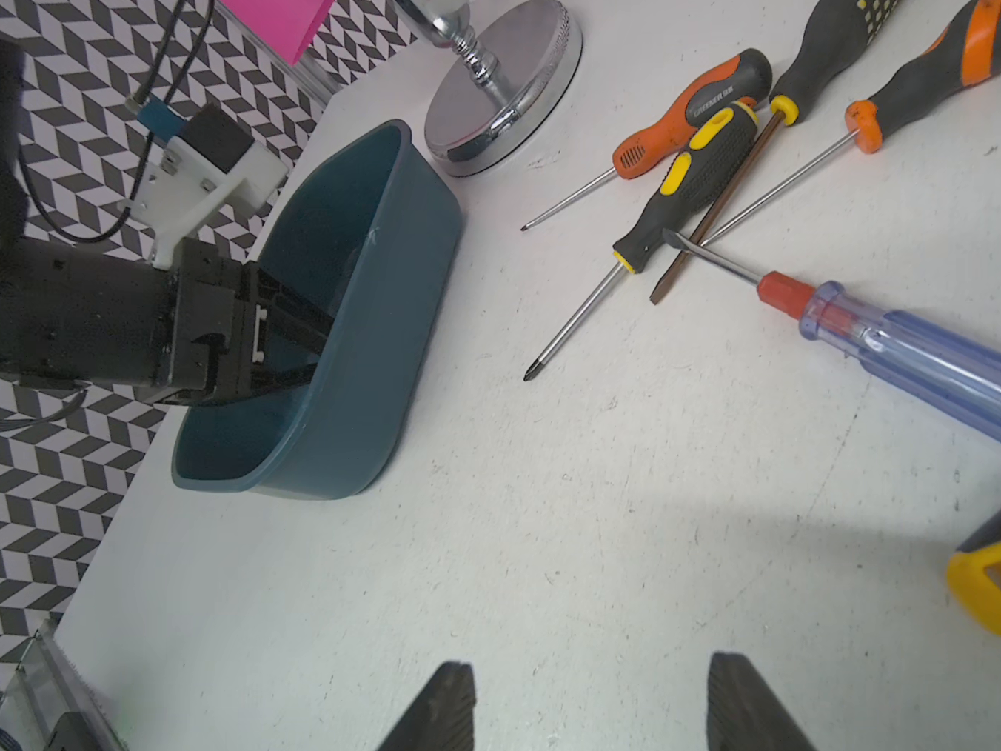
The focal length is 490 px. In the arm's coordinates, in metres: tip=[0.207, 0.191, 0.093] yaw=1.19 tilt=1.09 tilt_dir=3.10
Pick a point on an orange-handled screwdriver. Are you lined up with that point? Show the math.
Orange-handled screwdriver: at (741, 78)
Going straight down, the gripper lands at: (702, 684)
Gap right in the image: about 0.058 m
Gap up in the image: about 0.220 m
Image right, in the arm's axes = (cos(yaw), sin(yaw)) = (cos(1.19), sin(1.19)) = (0.372, 0.928)
Image up, in the arm's axes = (-sin(yaw), cos(yaw)) = (-0.928, 0.372)
Move = gap right * image right + gap up * image up = 0.058 * (0.372, 0.928) + 0.220 * (-0.928, 0.372) = (-0.183, 0.136) m
Target = tip + move = (0.207, 0.191) + (-0.183, 0.136) = (0.024, 0.327) m
Length of the move = sqrt((-0.183)^2 + 0.136^2) = 0.228 m
Lined up (within 0.02 m)? 0.228 >= 0.02, so no
